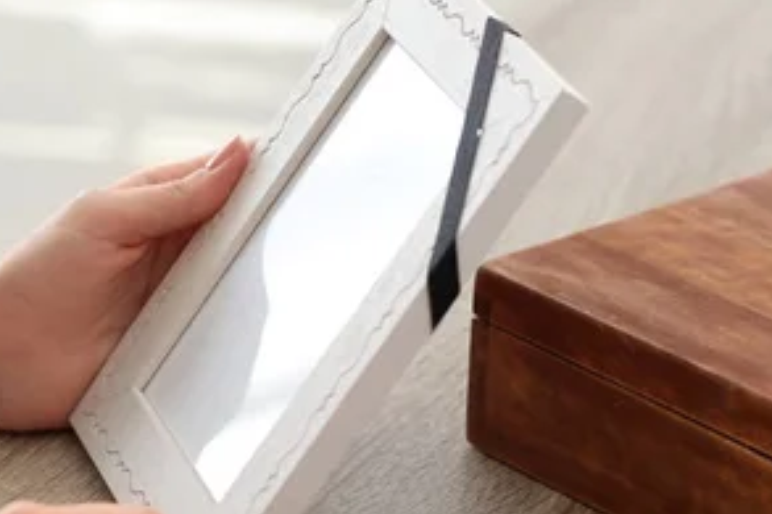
In camera coordinates, the spot at pixel 636,423 has a depth of 1.22m.
The camera is separated from the black mourning ribbon at 462,177 by 1.17m.
The segment joining the black mourning ribbon at 462,177 and the spot at pixel 633,512 has a length of 0.15m.
From the lens, the spot at pixel 633,512 is about 1.24m away.
The camera sees the spot at pixel 525,446 at a depth of 1.28m.
The distance separating the spot at pixel 177,430 and the spot at pixel 636,423 is roughly 0.16m.
The range from the camera to the spot at pixel 177,430 is 1.25m.
